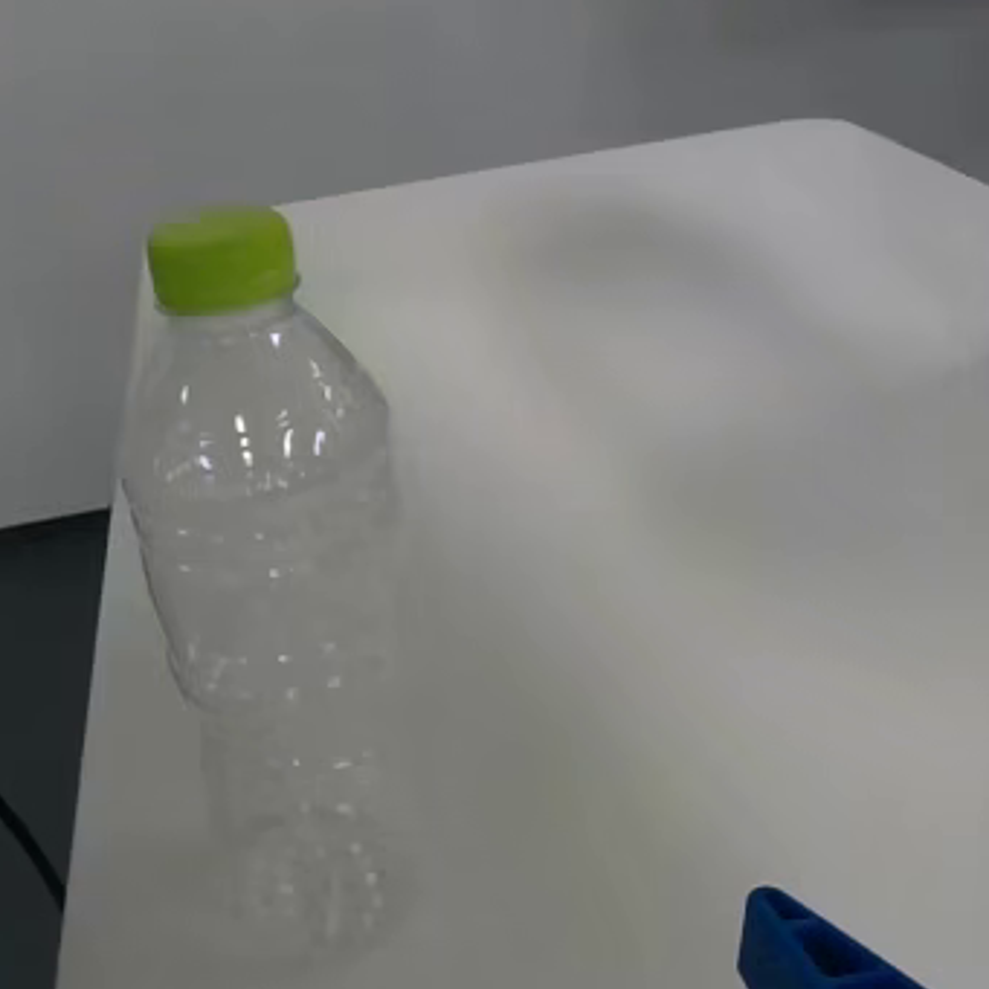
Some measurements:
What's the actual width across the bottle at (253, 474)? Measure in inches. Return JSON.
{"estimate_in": 2.2}
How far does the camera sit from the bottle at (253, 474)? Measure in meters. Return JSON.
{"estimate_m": 0.242}
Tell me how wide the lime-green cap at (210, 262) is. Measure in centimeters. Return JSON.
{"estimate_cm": 2.9}
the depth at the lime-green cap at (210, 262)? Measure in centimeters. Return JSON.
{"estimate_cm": 23.0}
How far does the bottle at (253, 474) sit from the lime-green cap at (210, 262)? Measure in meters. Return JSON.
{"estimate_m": 0.044}
